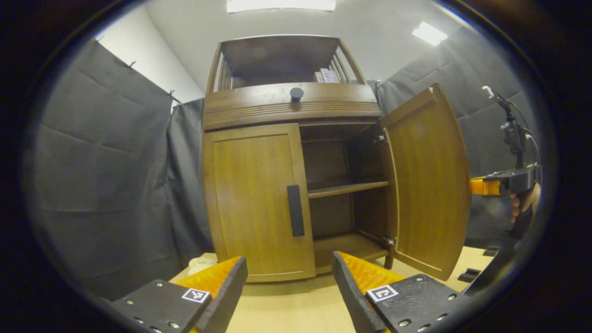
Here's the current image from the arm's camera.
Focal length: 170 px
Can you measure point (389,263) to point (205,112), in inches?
35.7 inches
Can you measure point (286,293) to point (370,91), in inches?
35.9 inches
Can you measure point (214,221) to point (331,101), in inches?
22.3 inches
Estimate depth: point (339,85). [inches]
21.4 inches
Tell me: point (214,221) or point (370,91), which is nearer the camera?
point (214,221)
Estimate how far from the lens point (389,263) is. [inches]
19.2 inches
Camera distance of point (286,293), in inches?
18.1 inches
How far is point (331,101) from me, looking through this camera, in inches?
20.7 inches
